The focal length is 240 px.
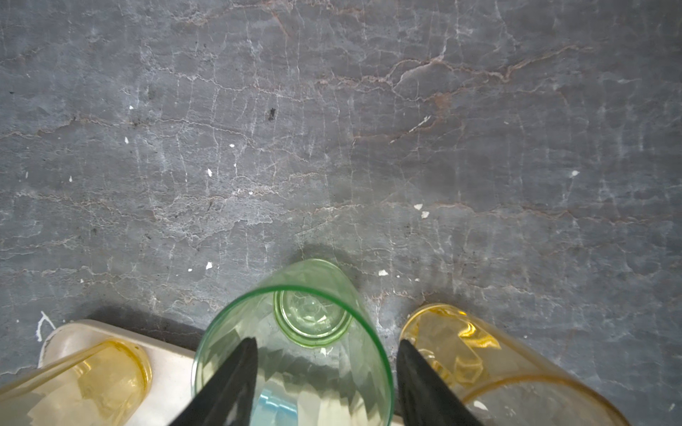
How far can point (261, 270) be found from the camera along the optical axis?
189 millimetres

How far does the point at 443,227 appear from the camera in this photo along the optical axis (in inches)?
7.01

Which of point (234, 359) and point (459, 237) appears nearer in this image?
point (234, 359)

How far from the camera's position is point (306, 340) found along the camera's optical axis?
18.3 cm

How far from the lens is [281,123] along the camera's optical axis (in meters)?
0.18

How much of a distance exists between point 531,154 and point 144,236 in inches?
11.87

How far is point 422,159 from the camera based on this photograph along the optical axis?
0.18 m

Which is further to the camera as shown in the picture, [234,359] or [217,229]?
[217,229]

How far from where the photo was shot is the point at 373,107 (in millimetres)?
176

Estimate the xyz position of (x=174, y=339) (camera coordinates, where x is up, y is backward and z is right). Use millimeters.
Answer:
(-97, -197, -127)

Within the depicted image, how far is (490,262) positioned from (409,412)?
136 millimetres

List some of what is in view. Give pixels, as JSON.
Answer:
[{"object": "green glass", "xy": [313, 313]}, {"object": "amber glass", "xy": [460, 343]}]

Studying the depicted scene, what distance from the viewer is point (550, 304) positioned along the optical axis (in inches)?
6.93

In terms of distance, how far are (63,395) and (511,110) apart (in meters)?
0.34

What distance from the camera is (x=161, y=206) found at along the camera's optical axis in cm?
19.1

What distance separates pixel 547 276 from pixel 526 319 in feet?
0.11

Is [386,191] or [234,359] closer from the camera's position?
[234,359]

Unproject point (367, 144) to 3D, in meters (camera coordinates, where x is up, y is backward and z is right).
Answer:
(0.048, -0.178, 0.029)
